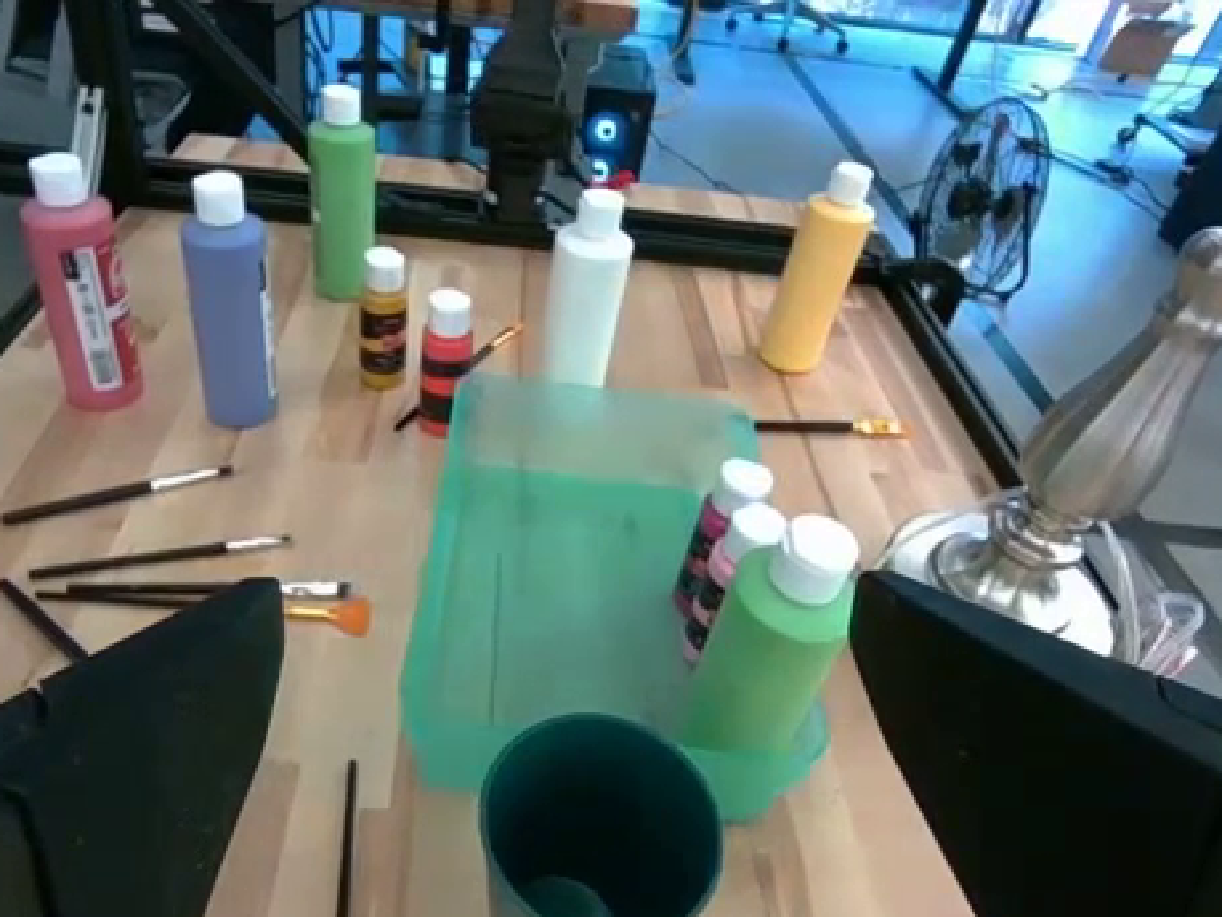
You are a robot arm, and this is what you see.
Which way could the small paint bottle at column 444, row 368 slide in the image and risk hitting the pink paint bottle at column 745, row 477, left or right?
A) right B) left

A)

If the robot visits the purple bottle at column 227, row 269 first and then the small paint bottle at column 444, row 368, which way does it travel between them, right or left?
A) right B) left

A)

When passing the pink paint bottle at column 745, row 477 over to the purple bottle at column 227, row 269, does the object travel leftward in the photo?
A) yes B) no

A)

